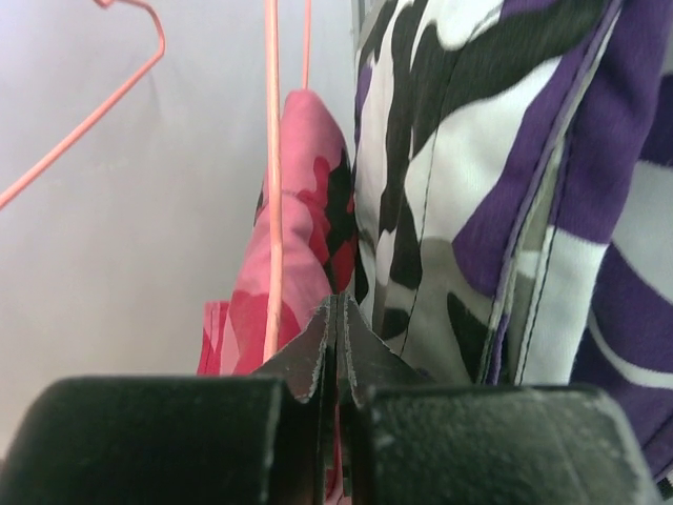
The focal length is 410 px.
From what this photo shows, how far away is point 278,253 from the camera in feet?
0.566

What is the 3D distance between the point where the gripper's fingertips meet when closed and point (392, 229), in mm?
35

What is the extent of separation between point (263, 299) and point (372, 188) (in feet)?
0.235

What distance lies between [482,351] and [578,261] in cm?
3.4

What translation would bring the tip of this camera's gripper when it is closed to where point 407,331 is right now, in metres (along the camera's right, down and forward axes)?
(0.024, 0.008, -0.008)

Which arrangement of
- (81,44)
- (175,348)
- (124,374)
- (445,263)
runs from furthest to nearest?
(175,348) → (124,374) → (81,44) → (445,263)

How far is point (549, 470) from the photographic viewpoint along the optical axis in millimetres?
30

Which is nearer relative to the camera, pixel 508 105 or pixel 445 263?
pixel 508 105

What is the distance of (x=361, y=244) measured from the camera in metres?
0.226

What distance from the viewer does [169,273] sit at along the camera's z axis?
0.428 metres

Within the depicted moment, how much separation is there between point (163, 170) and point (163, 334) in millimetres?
180

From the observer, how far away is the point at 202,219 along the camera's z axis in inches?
17.12

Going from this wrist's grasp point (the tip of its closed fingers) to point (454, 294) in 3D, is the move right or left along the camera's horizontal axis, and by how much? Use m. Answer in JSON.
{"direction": "right", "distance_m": 0.033}

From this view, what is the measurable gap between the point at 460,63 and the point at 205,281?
41.2cm

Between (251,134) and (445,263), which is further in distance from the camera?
(251,134)

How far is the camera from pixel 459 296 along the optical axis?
0.114 meters

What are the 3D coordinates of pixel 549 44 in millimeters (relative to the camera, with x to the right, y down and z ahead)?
(42, -43, 83)

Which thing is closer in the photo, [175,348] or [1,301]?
[1,301]

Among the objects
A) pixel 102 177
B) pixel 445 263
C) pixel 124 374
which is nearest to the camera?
pixel 445 263

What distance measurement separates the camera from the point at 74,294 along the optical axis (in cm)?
36.4

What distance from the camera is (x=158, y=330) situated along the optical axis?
1.450ft

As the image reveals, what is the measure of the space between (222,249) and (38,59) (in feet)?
0.775

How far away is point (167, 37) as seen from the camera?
1.133 feet

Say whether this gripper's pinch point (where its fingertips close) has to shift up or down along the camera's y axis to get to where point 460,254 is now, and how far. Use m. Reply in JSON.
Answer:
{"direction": "up", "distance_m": 0.019}

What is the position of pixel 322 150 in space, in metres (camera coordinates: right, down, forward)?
(-0.011, -0.057, 0.230)

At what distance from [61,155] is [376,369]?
1.127ft

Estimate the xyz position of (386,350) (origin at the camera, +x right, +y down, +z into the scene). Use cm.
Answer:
(1.0, 2.2, 9.5)
